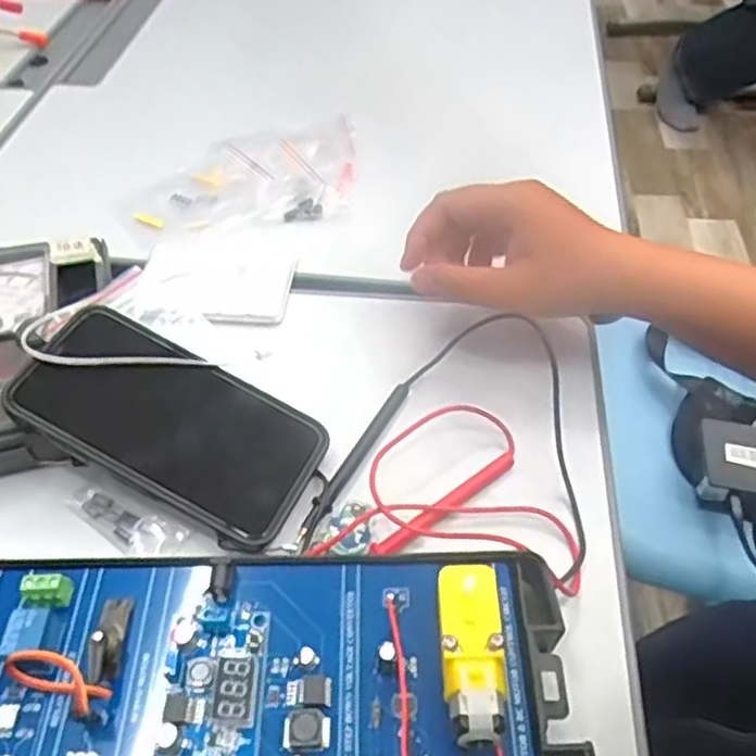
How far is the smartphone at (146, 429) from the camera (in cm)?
37.4
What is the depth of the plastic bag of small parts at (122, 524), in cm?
37.1
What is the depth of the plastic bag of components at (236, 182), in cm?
55.3
